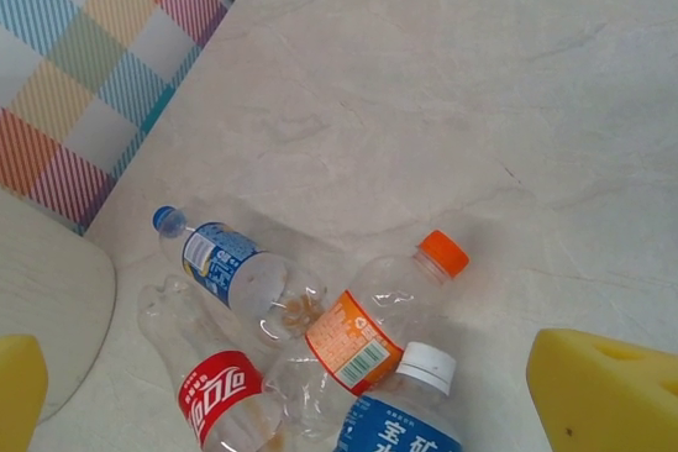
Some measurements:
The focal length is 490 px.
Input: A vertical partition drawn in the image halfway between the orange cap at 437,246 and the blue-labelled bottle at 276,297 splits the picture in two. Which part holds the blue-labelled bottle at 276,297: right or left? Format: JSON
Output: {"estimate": "left"}
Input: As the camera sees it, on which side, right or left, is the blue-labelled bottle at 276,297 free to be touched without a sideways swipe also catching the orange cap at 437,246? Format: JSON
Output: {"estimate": "left"}
